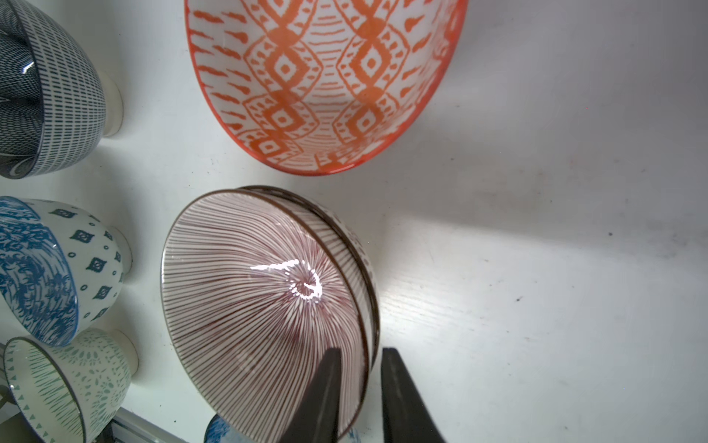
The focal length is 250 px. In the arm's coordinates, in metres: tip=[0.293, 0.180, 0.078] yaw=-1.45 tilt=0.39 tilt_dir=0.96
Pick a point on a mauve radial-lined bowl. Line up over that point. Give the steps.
Mauve radial-lined bowl: at (269, 291)
Spot straight below the gripper: (389, 280)
Gap right in the image ≈ -0.068 m
Gap up in the image ≈ -0.002 m
Image right, in the arm's axes = (cos(yaw), sin(yaw)) = (cos(-1.45), sin(-1.45)) = (0.121, -0.993)
Image up, in the arm's axes = (-sin(yaw), cos(yaw)) = (0.993, 0.121)
Move = gap right × image right + gap up × image up = -0.068 × (0.121, -0.993) + (-0.002) × (0.993, 0.121) = (-0.010, 0.067) m
Target = tip + move = (0.293, 0.180) + (-0.010, 0.067) = (0.283, 0.247) m
Length of the move = √((-0.010)² + 0.067²) = 0.068 m
Lined up before moving (within 0.02 m)? 0.068 ≥ 0.02, so no
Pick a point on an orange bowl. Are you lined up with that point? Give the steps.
Orange bowl: at (320, 76)
Spot straight below the gripper: (389, 280)
Gap right in the image ≈ -0.041 m
Gap up in the image ≈ 0.115 m
Image right, in the arm's axes = (cos(yaw), sin(yaw)) = (cos(-1.45), sin(-1.45)) = (0.121, -0.993)
Image up, in the arm's axes = (-sin(yaw), cos(yaw)) = (0.993, 0.121)
Move = gap right × image right + gap up × image up = -0.041 × (0.121, -0.993) + 0.115 × (0.993, 0.121) = (0.109, 0.055) m
Target = tip + move = (0.293, 0.180) + (0.109, 0.055) = (0.402, 0.235) m
Length of the move = √(0.109² + 0.055²) = 0.122 m
Lined up (within 0.02 m)? 0.122 ≥ 0.02, so no
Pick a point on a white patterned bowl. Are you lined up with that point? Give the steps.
White patterned bowl: at (65, 257)
Spot straight below the gripper: (389, 280)
Gap right in the image ≈ -0.222 m
Gap up in the image ≈ 0.008 m
Image right, in the arm's axes = (cos(yaw), sin(yaw)) = (cos(-1.45), sin(-1.45)) = (0.121, -0.993)
Image up, in the arm's axes = (-sin(yaw), cos(yaw)) = (0.993, 0.121)
Move = gap right × image right + gap up × image up = -0.222 × (0.121, -0.993) + 0.008 × (0.993, 0.121) = (-0.019, 0.221) m
Target = tip + move = (0.293, 0.180) + (-0.019, 0.221) = (0.274, 0.401) m
Length of the move = √((-0.019)² + 0.221²) = 0.222 m
Lined up (within 0.02 m)? 0.222 ≥ 0.02, so no
